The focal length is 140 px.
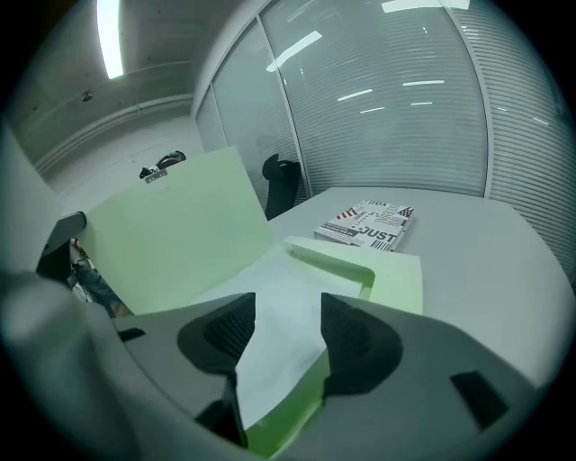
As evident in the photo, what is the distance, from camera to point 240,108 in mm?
1040

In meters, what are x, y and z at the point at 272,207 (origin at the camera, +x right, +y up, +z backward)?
(-0.120, 0.161, -1.069)

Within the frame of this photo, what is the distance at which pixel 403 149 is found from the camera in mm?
475

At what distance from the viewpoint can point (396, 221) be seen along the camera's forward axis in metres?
0.267

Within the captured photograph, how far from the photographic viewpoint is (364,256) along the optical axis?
0.584 ft

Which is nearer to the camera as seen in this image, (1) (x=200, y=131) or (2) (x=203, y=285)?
(2) (x=203, y=285)

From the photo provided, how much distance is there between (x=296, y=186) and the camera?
78.2 cm

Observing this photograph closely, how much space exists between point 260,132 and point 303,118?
0.477 meters

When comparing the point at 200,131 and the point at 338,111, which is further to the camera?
the point at 200,131

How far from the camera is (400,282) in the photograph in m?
0.122

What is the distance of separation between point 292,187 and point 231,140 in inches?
47.22

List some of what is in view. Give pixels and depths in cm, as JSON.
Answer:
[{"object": "raised cover", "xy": [172, 235], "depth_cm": 18.7}, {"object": "paper", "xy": [271, 293], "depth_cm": 21.3}]

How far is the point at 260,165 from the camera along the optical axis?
4.131ft

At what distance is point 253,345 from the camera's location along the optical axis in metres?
0.140

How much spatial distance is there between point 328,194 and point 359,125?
0.409 meters

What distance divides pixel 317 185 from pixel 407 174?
570mm

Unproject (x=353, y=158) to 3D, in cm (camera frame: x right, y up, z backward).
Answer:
(37.3, 39.5, -67.6)
